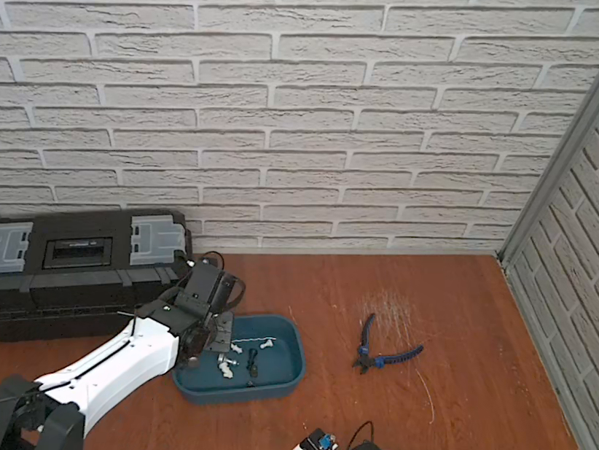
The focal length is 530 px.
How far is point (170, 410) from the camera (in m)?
0.972
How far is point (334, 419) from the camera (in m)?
0.968
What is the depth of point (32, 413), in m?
0.524
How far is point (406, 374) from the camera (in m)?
1.027
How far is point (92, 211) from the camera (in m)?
1.189
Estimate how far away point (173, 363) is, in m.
0.650
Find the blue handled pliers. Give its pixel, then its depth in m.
(364, 361), 1.032 m
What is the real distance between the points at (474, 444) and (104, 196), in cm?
88.6
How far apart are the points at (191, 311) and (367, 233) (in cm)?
66.9
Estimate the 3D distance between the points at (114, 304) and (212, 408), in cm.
26.5
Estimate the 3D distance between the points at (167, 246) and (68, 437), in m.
0.569
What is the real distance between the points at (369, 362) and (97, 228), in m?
0.590
